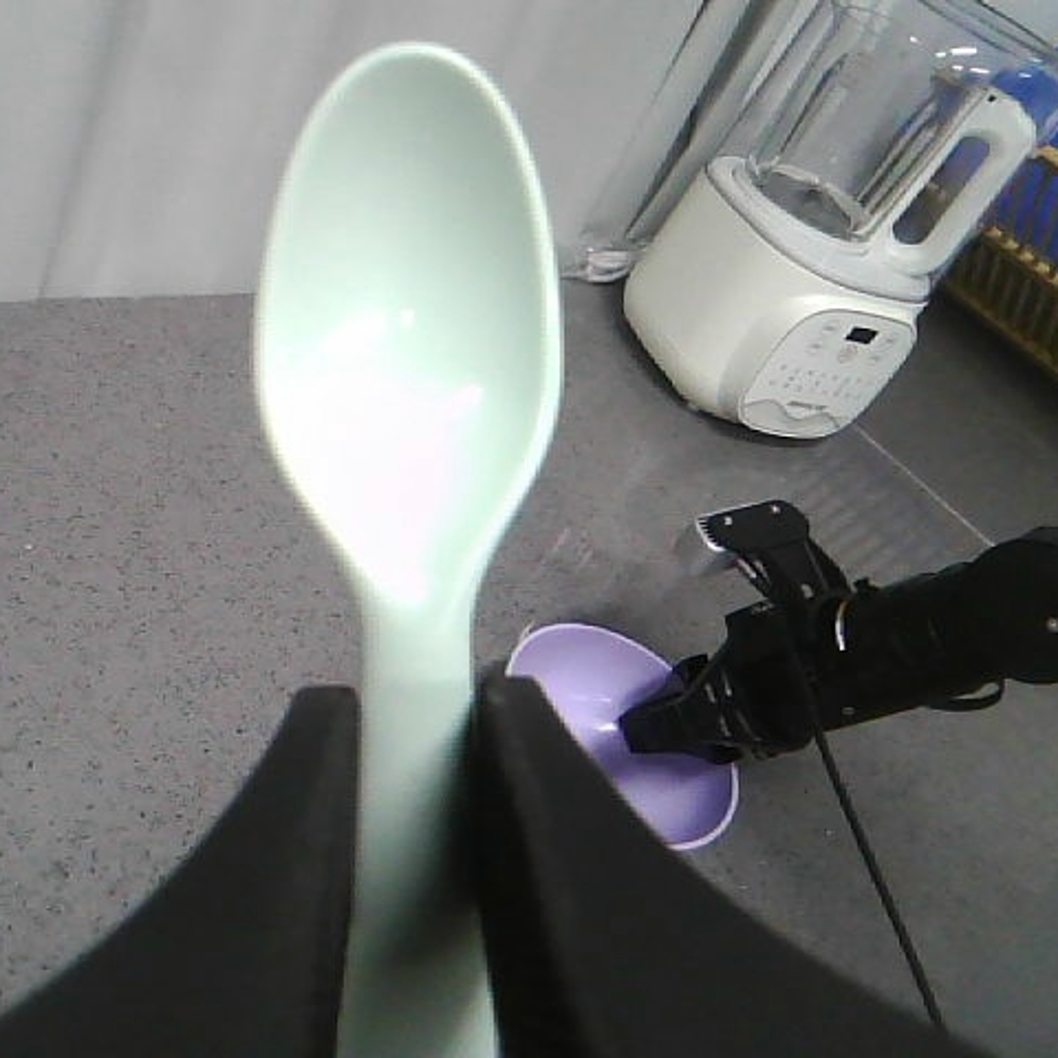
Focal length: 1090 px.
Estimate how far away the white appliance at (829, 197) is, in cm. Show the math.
Real span ≈ 20.9 cm
Endpoints: (735, 134), (942, 273)
Span in the image = √((942 - 735)² + (273 - 134)²) = 249 px
Distance from the camera = focal length × real span / span in the image = 1090 × 20.9 / 249 = 91.5 cm
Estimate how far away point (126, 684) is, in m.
0.537
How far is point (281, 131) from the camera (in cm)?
75.0
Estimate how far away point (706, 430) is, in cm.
96.0
